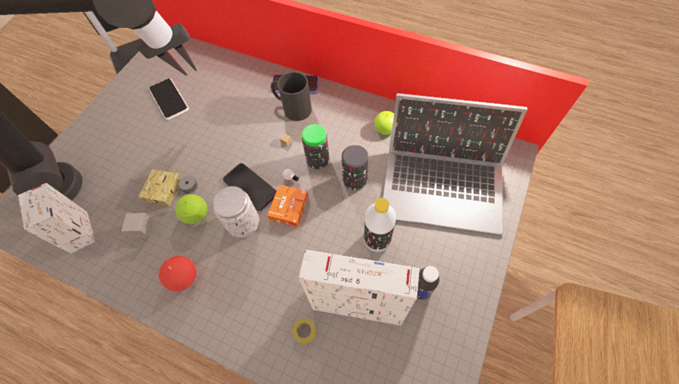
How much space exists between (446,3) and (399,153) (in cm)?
196.4

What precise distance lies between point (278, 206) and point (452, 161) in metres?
0.483

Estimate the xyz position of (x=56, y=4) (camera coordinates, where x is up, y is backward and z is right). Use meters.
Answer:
(0.337, -0.702, -0.509)

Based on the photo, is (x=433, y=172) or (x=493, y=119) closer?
(x=493, y=119)

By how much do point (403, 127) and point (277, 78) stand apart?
18.33 inches

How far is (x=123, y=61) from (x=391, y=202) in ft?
4.909

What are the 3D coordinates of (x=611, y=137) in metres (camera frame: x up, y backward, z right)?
(0.286, -2.037, 1.418)

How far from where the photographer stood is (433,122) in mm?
981

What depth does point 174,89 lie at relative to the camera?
48.30 inches

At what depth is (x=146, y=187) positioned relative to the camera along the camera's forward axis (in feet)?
3.399

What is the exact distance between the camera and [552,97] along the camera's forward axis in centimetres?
94.1

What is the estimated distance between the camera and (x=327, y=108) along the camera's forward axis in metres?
1.178

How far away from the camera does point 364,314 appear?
2.736ft

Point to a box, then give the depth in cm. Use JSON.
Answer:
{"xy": [55, 218], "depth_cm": 86.8}

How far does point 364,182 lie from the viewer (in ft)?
3.348

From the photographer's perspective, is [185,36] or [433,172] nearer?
[185,36]

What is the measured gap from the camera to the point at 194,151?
1120 mm

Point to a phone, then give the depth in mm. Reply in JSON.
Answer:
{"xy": [168, 98], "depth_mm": 1209}

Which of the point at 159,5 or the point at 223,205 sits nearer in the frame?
the point at 223,205
